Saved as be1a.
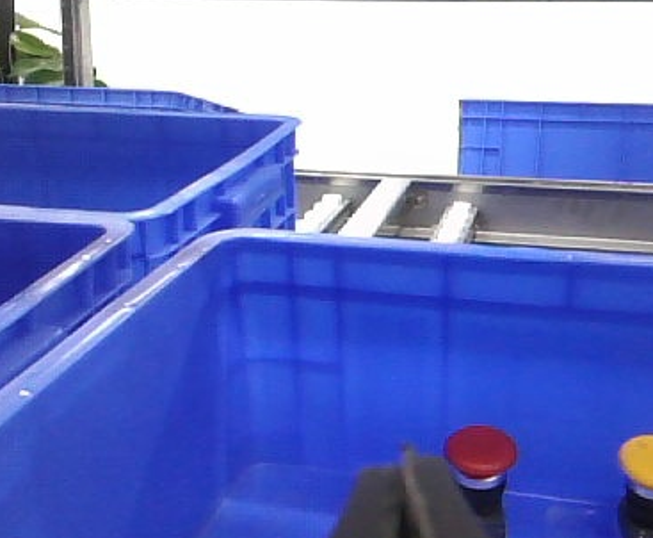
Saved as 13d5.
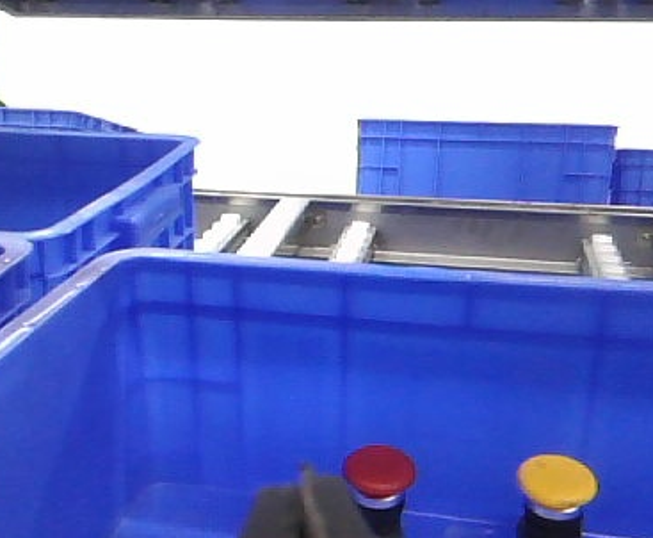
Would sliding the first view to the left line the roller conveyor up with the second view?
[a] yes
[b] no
a
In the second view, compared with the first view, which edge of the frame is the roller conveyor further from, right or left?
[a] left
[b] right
b
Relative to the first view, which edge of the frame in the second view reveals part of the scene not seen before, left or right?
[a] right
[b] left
a
